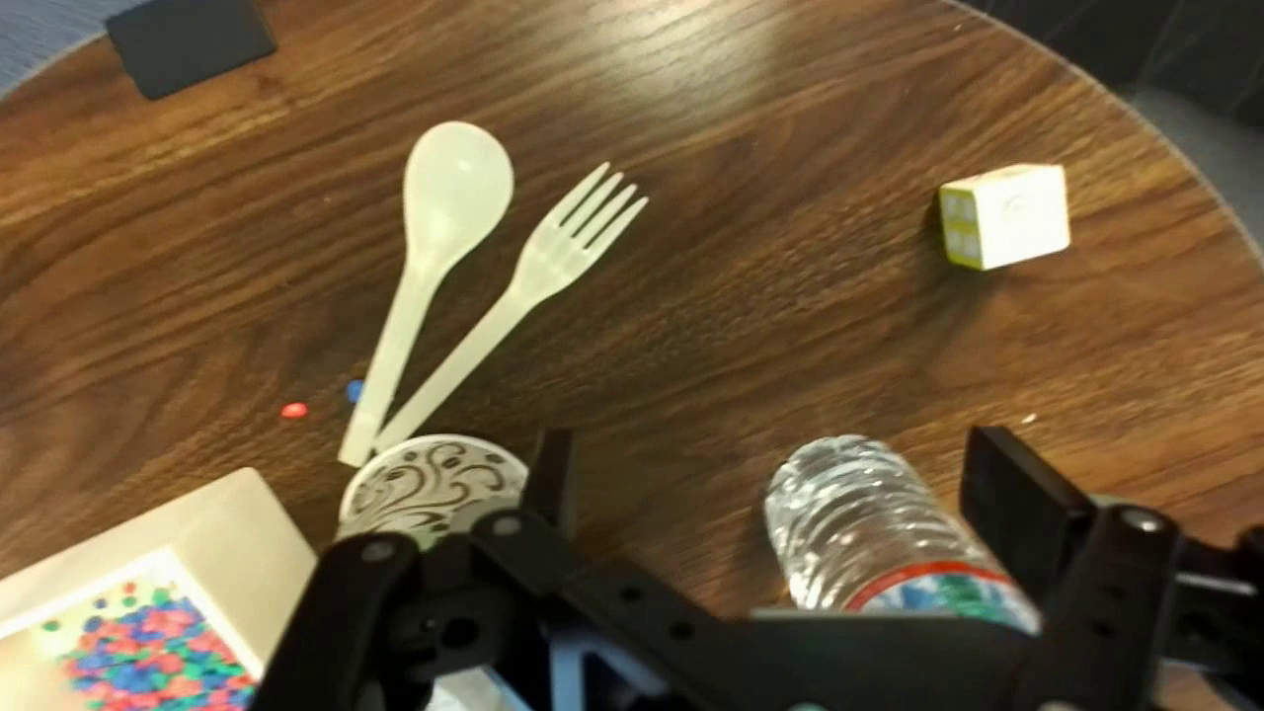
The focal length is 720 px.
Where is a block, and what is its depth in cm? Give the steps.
Position in the image: (1002, 205)
Endpoints: (994, 171), (1017, 261)
Size in pixels = sqrt((1017 - 994)^2 + (261 - 171)^2) = 93 px
Physical size ≈ 3.3 cm
Depth = focal length * physical size / size in pixels = 720 * 3.3 / 93 = 25.5 cm
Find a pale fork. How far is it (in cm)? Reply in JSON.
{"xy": [577, 230], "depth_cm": 27.4}
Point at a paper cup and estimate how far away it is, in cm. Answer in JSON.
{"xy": [445, 477], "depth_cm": 27.4}
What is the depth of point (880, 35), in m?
0.257
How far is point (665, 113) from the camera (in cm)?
26.2
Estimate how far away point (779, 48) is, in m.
0.257
